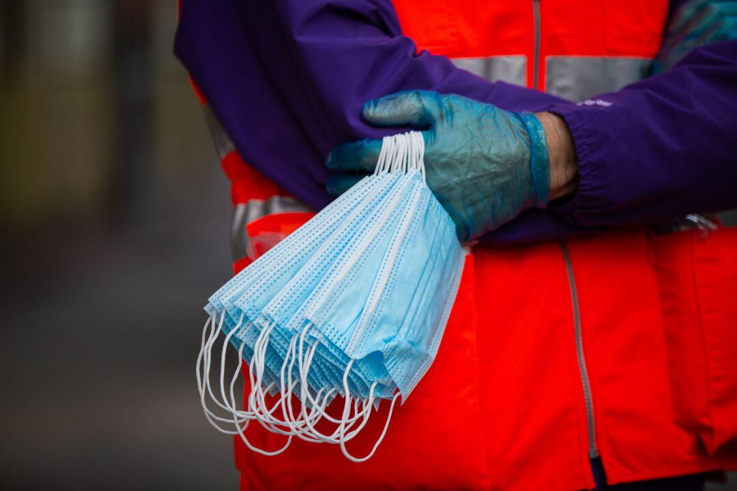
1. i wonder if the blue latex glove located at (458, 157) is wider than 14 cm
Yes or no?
no
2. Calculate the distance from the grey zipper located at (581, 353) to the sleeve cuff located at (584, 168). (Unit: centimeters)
17.4 cm
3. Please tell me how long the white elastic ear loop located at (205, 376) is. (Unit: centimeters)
8.3 cm
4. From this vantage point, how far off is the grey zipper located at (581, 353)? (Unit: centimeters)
99.4 cm
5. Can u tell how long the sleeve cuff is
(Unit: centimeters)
9.7 cm
